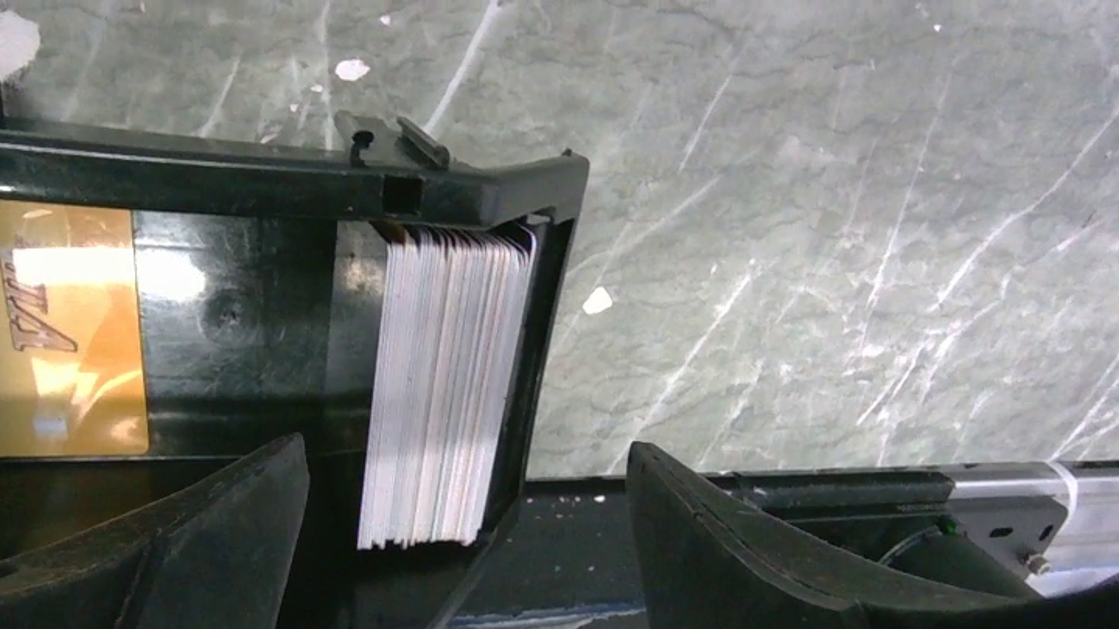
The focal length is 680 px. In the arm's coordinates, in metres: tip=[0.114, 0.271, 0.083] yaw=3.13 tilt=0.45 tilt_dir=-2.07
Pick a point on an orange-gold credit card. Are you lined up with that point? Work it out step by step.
Orange-gold credit card: at (17, 267)
Where the gripper would land: (449, 412)
Offset right in the image ~ -0.106 m
Offset up in the image ~ 0.028 m
Image right, in the arm's axes = (cos(yaw), sin(yaw)) = (cos(3.13), sin(3.13)) = (-1.000, 0.012)
Image up, in the arm's axes = (-sin(yaw), cos(yaw)) = (-0.012, -1.000)
Move = offset right * image right + offset up * image up = -0.106 * (-1.000, 0.012) + 0.028 * (-0.012, -1.000) = (0.106, -0.029) m
New position = tip + move = (0.114, 0.271) + (0.106, -0.029) = (0.220, 0.242) m
Length of the move = sqrt(0.106**2 + (-0.029)**2) = 0.110 m
Lined up (within 0.02 m)? 0.110 >= 0.02, so no
